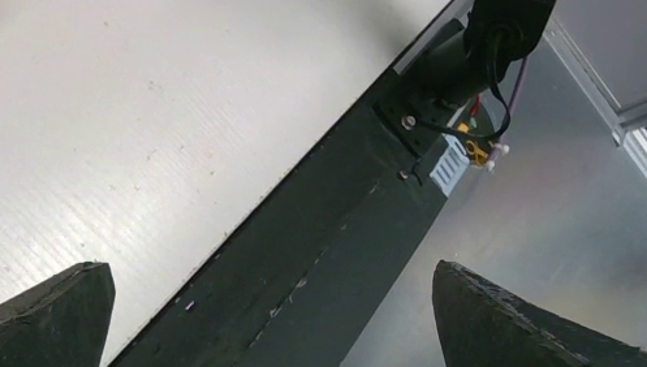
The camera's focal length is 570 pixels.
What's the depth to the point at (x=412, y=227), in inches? ~20.7 inches
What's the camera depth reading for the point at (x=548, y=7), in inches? ~18.4 inches
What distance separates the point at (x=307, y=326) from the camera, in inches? ~16.8 inches
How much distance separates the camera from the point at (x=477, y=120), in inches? ~24.5 inches
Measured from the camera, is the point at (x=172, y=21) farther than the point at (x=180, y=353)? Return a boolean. True
